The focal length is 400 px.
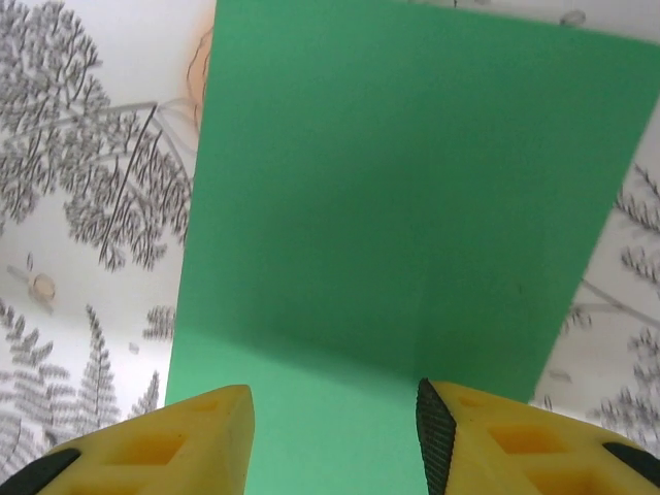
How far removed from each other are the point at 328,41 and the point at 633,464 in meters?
0.093

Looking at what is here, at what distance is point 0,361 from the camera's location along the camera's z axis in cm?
13.3

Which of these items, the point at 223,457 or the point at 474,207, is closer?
the point at 223,457

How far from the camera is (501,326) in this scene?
0.096 metres

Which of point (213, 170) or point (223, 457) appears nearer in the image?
point (223, 457)

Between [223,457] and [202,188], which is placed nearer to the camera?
[223,457]

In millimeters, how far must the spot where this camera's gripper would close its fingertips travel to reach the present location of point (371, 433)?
24

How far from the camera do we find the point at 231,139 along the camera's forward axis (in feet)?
0.323

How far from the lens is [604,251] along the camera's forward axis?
8.7cm

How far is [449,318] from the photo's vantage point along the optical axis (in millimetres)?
98

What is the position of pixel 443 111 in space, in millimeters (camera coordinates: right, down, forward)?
(24, -29, 87)

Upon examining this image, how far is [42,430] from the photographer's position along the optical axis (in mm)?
137

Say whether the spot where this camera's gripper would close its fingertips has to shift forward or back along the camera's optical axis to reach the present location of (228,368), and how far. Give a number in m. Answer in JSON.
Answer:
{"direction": "forward", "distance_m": 0.021}

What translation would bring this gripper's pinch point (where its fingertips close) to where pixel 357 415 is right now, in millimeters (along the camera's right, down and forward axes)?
(5, 10, 16)

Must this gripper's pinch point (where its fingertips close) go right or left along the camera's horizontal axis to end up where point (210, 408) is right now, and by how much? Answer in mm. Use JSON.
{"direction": "left", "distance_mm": 25}

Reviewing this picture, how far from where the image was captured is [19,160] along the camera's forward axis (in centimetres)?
11.3

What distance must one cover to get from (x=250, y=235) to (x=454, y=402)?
61 millimetres

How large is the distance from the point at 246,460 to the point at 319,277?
0.044 meters

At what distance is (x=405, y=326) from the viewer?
0.329 ft

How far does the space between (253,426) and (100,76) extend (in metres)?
0.095

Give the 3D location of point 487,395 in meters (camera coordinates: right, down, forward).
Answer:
(0.031, 0.030, 0.080)

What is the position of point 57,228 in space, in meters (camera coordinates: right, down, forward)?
(-0.080, -0.005, 0.115)

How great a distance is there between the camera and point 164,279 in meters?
0.112

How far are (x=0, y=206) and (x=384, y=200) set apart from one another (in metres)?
0.113

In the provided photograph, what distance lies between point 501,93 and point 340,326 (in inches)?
2.58
